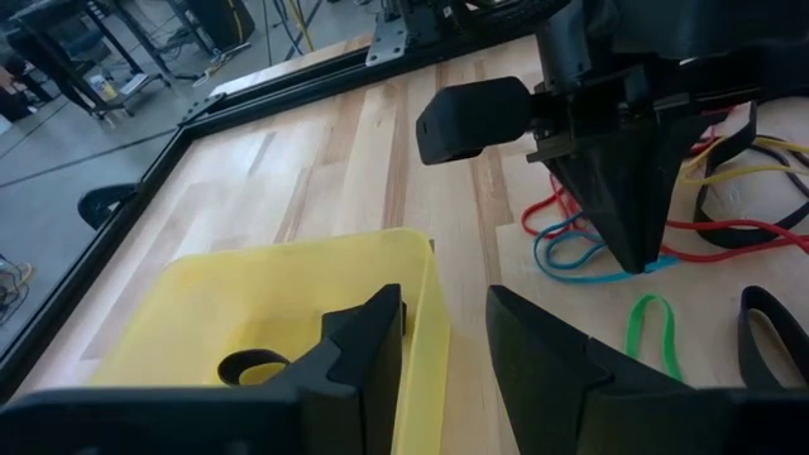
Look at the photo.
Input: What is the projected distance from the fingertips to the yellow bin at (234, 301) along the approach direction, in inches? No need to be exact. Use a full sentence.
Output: The remaining forward travel before the fingers are even with the yellow bin at (234, 301) is 6 inches.
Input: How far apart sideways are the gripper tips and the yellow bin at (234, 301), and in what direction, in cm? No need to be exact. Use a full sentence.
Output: Measured left/right from the fingertips, the yellow bin at (234, 301) sits 13 centimeters left.
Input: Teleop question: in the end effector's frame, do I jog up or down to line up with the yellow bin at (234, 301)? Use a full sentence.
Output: In gripper coordinates, the vertical direction toward the yellow bin at (234, 301) is down.
